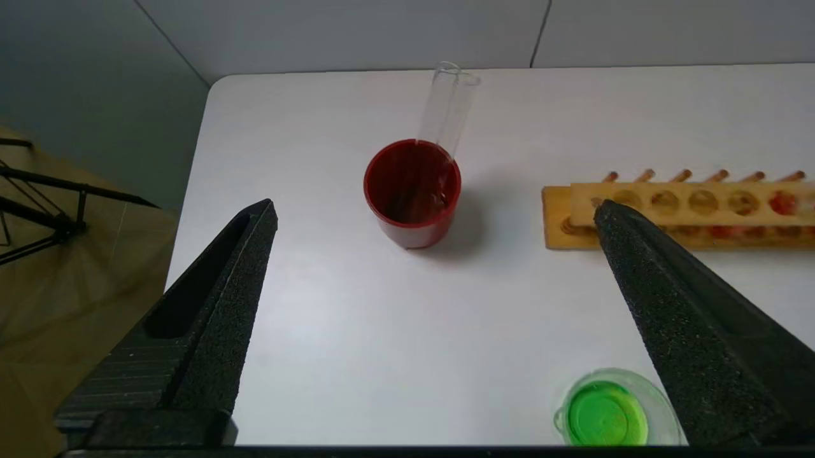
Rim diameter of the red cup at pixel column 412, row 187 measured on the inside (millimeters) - 77 mm
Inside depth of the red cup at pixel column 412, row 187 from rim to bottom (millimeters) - 90 mm
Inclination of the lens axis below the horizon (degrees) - 71 degrees
